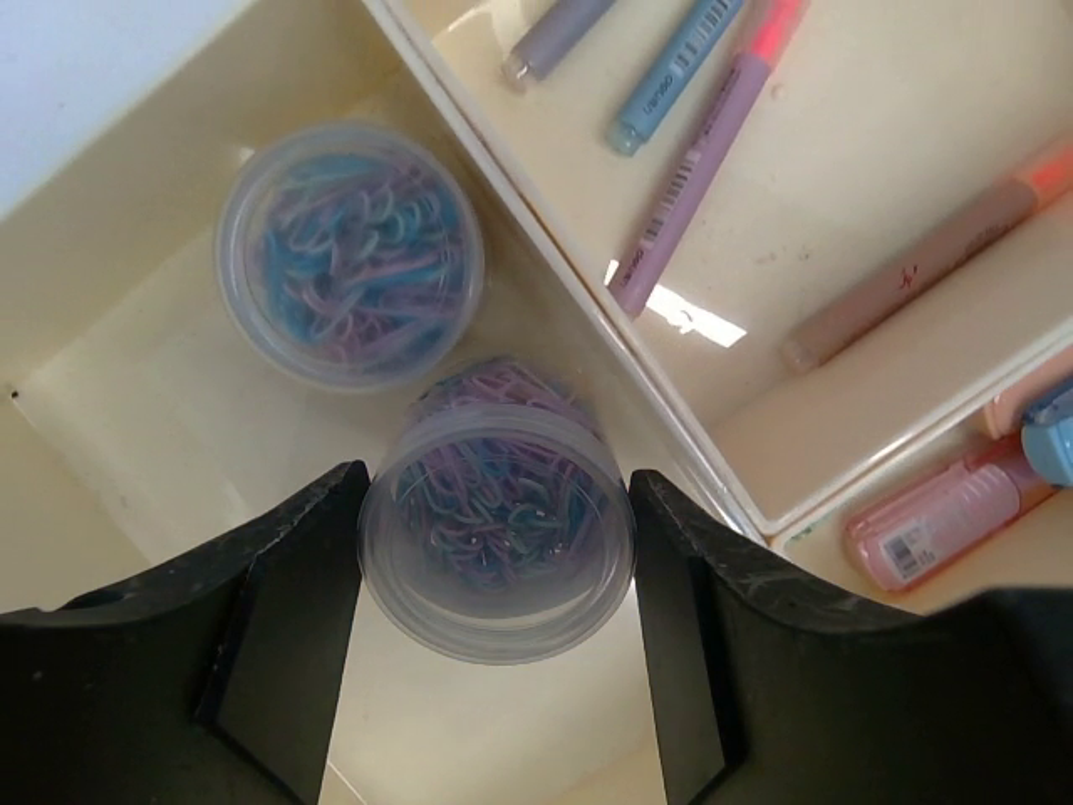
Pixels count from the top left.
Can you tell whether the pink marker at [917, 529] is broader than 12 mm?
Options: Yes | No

Yes

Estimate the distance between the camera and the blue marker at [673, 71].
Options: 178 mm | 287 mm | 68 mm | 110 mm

178 mm

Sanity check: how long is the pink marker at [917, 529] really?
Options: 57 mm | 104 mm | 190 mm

57 mm

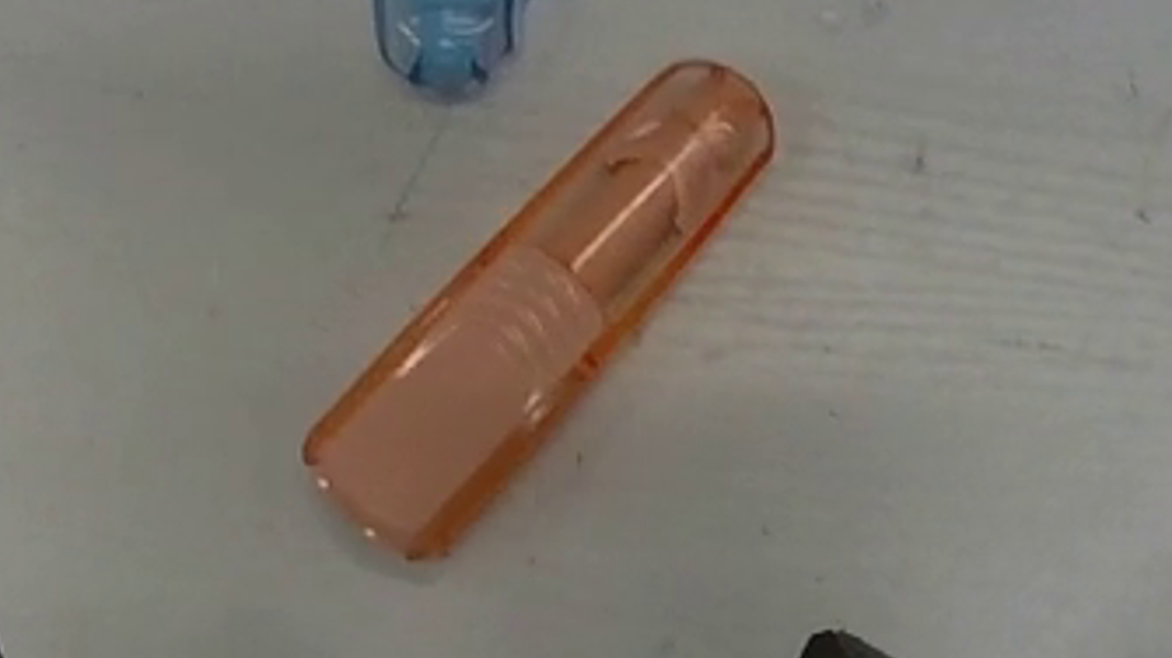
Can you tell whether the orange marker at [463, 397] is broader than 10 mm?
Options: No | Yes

Yes

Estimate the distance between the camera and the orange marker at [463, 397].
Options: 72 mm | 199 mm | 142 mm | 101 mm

199 mm

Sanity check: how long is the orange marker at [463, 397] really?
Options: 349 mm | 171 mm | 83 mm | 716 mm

83 mm

